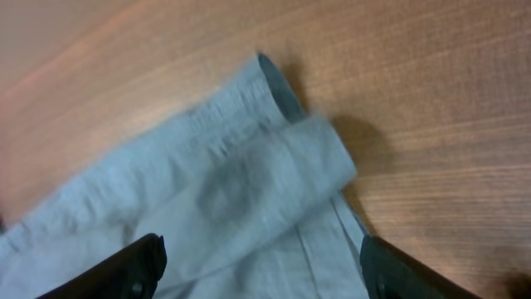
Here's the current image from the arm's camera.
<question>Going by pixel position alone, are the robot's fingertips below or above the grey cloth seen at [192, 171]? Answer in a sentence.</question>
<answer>In the image, the robot's fingertips are below the grey cloth seen at [192, 171].</answer>
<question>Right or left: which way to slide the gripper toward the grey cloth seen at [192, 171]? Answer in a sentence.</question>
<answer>To center on the grey cloth, the arm must translate left.</answer>
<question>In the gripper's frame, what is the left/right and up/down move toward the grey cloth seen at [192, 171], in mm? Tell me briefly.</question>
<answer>Go 61 mm to the left and 43 mm down.</answer>
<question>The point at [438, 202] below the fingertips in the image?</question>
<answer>No.</answer>
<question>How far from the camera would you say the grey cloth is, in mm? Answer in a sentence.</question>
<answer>In camera coordinates, the grey cloth has a depth of 231 mm.</answer>
